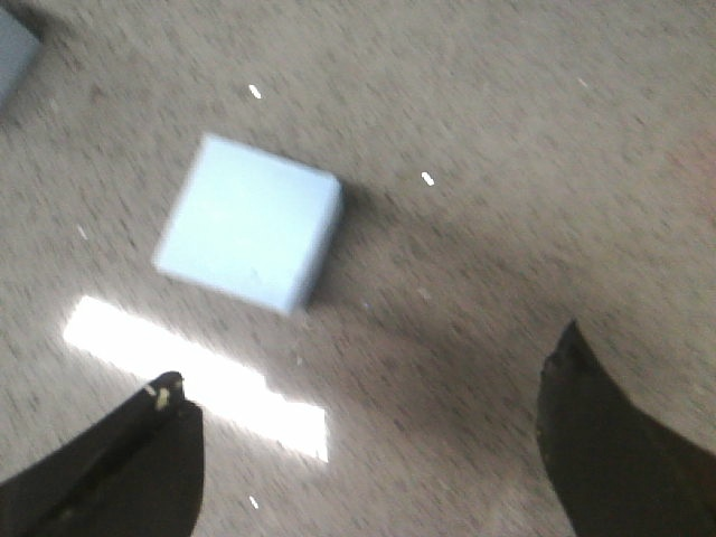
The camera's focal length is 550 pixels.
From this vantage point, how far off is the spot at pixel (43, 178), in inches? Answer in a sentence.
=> From where the picture was taken, the spot at pixel (43, 178) is about 11.3 in away.
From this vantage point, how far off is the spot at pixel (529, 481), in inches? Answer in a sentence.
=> From where the picture was taken, the spot at pixel (529, 481) is about 10.8 in away.
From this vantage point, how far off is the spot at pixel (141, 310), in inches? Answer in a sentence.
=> From where the picture was taken, the spot at pixel (141, 310) is about 11.0 in away.
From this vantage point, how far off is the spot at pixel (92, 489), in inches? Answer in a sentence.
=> From where the picture was taken, the spot at pixel (92, 489) is about 3.0 in away.
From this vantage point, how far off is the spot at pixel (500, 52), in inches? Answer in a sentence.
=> From where the picture was taken, the spot at pixel (500, 52) is about 11.8 in away.
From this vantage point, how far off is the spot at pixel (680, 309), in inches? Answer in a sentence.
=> From where the picture was taken, the spot at pixel (680, 309) is about 11.3 in away.
